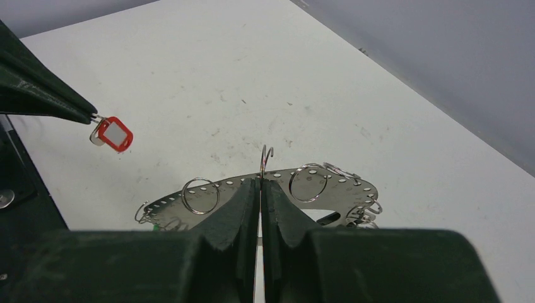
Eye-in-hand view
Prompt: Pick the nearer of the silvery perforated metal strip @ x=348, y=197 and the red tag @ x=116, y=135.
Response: The closer one is the silvery perforated metal strip.

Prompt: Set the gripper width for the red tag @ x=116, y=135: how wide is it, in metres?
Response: I'd estimate 0.020m.

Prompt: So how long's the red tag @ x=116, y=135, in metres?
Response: 0.031m.

